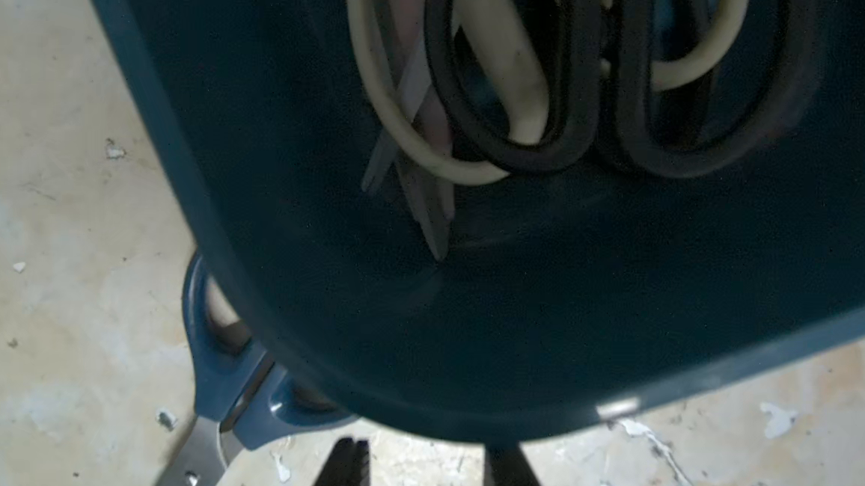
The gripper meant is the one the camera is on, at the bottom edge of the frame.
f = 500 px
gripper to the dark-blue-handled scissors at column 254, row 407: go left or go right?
left
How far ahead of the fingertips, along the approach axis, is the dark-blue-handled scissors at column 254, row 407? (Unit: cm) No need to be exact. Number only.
4
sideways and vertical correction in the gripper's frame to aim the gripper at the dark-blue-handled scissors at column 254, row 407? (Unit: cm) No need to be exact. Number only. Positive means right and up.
-5, -3
